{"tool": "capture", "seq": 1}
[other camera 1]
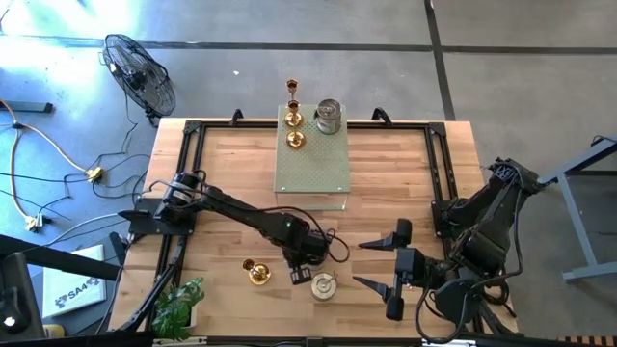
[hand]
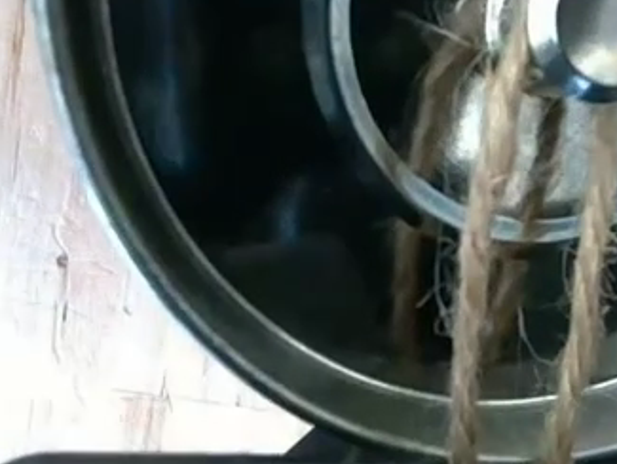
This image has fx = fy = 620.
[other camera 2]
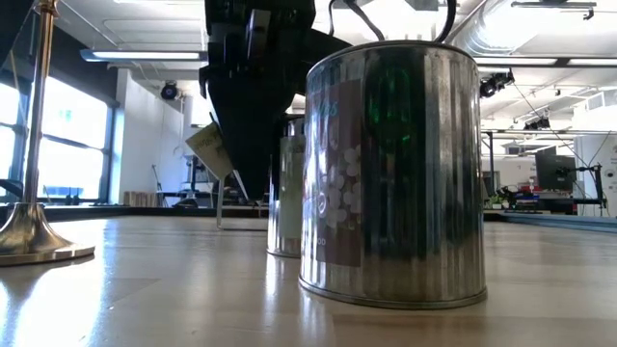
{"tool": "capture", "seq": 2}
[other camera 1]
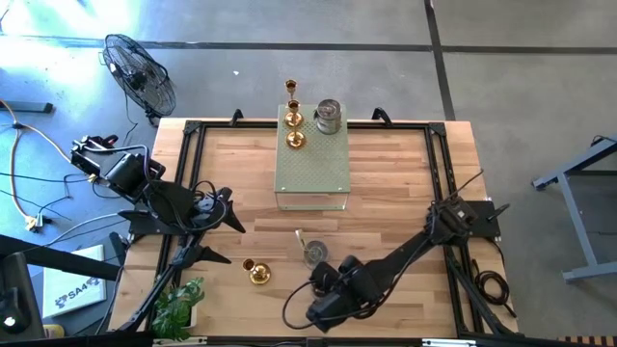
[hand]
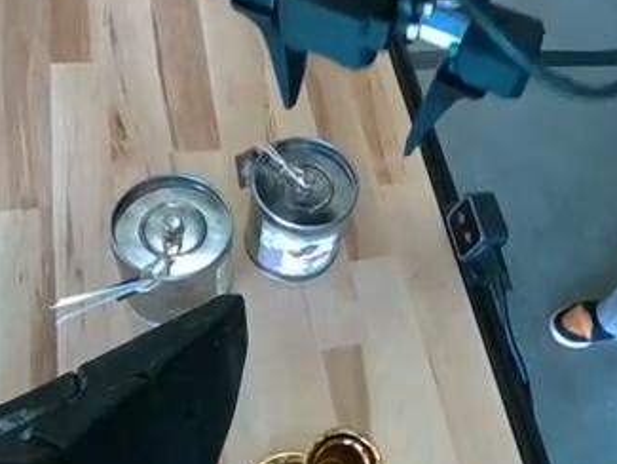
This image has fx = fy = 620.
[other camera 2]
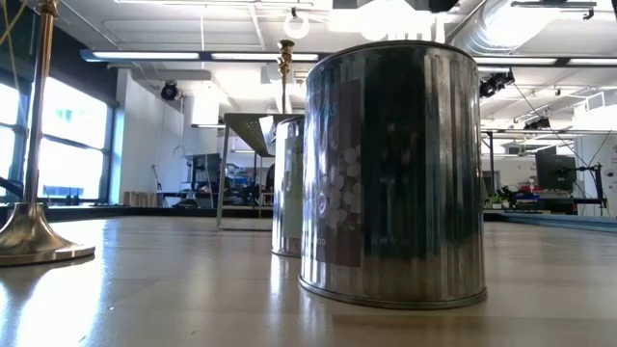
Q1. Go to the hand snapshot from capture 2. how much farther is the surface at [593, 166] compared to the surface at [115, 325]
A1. The gap is 51.2 in.

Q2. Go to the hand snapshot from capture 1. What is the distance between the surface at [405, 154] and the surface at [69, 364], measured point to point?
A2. About 3.8 in apart.

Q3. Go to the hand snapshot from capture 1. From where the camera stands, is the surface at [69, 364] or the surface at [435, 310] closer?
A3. The surface at [435, 310].

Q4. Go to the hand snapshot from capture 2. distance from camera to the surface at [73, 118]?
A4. The surface at [73, 118] sits about 21.5 in away.

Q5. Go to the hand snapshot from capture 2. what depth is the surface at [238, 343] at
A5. About 4.2 in.

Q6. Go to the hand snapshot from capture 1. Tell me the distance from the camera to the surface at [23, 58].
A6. Estimated at 4.9 in.

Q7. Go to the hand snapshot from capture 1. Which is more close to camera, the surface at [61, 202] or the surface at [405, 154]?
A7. The surface at [405, 154] is in front.

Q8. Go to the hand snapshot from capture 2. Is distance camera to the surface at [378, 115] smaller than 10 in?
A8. No

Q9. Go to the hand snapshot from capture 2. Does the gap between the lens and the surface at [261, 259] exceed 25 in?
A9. No

